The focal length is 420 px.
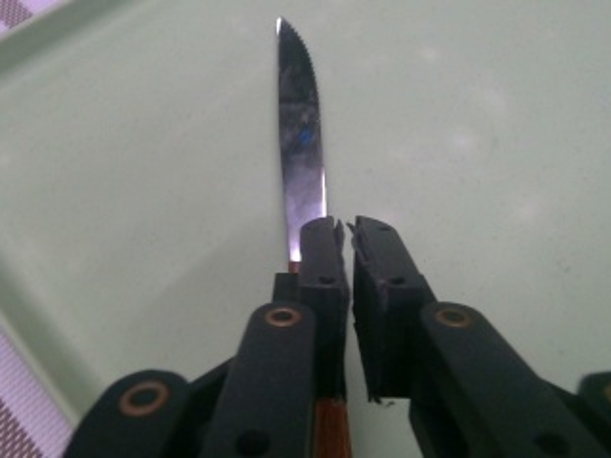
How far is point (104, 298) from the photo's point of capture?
0.128 m

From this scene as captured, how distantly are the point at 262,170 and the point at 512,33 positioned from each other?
12.7 cm

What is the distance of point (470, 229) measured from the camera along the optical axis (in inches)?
5.65

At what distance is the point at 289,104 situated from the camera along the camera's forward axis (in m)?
0.157

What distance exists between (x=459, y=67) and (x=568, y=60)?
0.049 meters

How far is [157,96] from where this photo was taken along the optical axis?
15.7 centimetres

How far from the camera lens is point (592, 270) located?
0.461 feet

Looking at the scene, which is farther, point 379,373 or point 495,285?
point 495,285

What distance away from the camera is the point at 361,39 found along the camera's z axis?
17.4 centimetres

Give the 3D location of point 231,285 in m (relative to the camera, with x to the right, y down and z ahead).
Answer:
(-0.023, 0.018, 0.132)

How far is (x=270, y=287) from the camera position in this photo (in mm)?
132

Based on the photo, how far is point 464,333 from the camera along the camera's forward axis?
64 mm

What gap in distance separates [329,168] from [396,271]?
0.078 meters

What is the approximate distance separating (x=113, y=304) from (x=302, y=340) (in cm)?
8.9

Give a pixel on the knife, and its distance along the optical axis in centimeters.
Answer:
[298,144], 15.1 centimeters

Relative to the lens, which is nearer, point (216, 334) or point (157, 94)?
point (216, 334)

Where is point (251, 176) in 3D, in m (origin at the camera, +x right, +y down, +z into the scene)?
(-0.019, -0.019, 0.147)

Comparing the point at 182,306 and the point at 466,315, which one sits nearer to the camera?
the point at 466,315
